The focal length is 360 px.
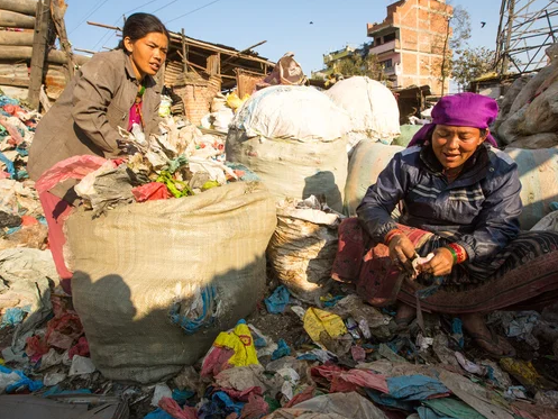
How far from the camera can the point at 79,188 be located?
5.58 feet

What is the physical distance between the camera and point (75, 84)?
2.07 m

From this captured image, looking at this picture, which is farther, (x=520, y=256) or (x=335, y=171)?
(x=335, y=171)

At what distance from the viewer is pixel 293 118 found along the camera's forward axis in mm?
2686

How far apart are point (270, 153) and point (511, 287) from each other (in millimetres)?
1782

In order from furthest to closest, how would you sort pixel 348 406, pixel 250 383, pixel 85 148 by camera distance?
pixel 85 148
pixel 250 383
pixel 348 406

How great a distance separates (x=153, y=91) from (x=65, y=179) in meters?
0.82

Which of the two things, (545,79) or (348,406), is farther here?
(545,79)

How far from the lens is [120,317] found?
164 cm

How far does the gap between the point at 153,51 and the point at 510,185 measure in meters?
2.09

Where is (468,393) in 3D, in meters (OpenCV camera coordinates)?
(0.65, 0.63, 1.22)

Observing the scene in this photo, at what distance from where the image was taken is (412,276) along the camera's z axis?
5.50 feet

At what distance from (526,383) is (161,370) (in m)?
1.74

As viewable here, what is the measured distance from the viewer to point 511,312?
210 centimetres

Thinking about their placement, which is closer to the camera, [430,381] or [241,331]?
[430,381]

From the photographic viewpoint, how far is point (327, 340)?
1.90 metres

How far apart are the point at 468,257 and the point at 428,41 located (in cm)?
4294

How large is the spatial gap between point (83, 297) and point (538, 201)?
3131mm

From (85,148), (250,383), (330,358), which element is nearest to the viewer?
(250,383)

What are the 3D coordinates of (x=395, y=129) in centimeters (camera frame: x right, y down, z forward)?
(145, -99, 440)

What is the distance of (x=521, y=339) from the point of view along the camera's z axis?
197cm

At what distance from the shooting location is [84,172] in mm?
2039

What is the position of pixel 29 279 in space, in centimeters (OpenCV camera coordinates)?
(-178, 50, 261)
